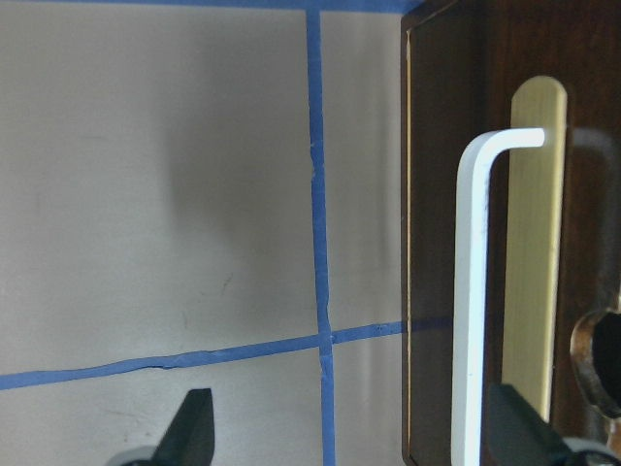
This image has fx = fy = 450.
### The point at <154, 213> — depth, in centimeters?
Around 29.9 centimeters.

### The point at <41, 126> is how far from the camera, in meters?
It's roughly 0.275 meters from the lens.

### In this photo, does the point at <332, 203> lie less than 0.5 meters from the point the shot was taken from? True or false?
true

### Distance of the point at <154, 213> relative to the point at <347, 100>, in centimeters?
I get 15.4 centimeters.

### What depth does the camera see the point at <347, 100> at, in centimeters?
Estimated at 32.0 centimeters.

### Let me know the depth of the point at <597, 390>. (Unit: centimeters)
Estimated at 16.7 centimeters.

